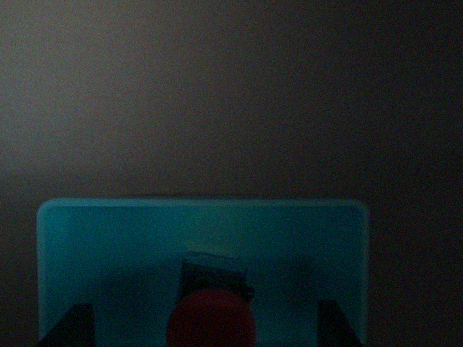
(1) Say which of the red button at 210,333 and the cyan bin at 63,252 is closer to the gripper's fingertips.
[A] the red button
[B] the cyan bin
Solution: A
